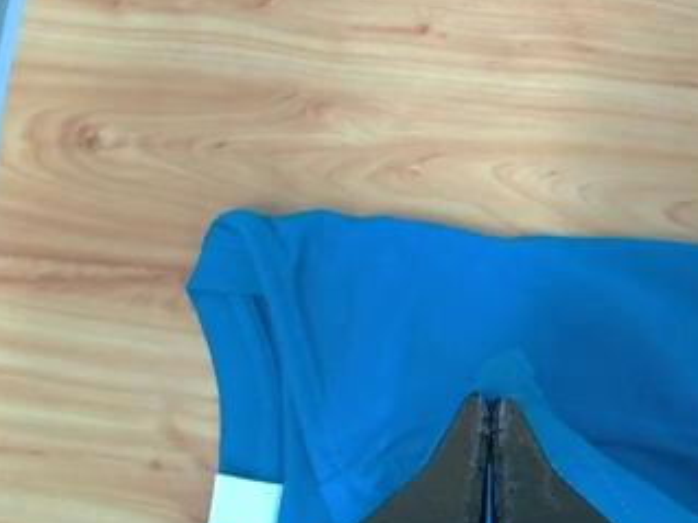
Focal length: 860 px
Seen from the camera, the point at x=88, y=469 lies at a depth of 0.324 m.
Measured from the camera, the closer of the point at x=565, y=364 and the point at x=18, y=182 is the point at x=565, y=364.
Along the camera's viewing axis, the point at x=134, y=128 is 0.339 m out.
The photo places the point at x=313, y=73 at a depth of 0.325 m.
